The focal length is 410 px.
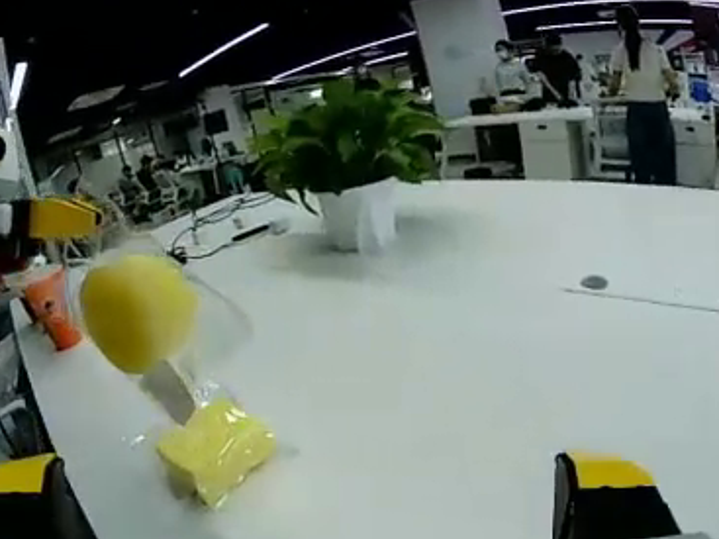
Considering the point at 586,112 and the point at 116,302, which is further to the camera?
the point at 586,112

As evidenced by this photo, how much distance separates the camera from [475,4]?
163.54 inches

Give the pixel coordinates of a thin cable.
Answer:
(661, 300)

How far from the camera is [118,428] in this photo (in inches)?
15.86

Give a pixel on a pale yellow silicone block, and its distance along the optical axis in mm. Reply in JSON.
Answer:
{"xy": [214, 449], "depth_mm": 309}

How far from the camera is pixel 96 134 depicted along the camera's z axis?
486.6cm

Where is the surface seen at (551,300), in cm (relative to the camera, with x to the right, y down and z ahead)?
(25.0, 3.8, 49.4)

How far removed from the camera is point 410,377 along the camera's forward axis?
419mm

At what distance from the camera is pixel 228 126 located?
5508 mm

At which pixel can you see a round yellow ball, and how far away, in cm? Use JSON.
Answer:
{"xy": [136, 312], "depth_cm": 20.9}

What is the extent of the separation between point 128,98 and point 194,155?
54.41 inches

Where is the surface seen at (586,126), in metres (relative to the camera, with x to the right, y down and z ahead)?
(1.740, -1.071, 2.651)

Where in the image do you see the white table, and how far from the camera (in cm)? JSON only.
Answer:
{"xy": [504, 406], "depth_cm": 34.6}

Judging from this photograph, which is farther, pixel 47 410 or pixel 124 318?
pixel 47 410

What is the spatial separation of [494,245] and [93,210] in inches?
24.68

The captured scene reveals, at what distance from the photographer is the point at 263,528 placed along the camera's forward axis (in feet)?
0.874

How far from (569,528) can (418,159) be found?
740 mm

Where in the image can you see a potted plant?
(353,155)

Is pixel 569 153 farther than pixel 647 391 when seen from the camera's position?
Yes

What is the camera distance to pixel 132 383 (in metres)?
0.498

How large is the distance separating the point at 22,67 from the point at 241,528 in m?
4.843

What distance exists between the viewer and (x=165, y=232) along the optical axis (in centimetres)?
146.2
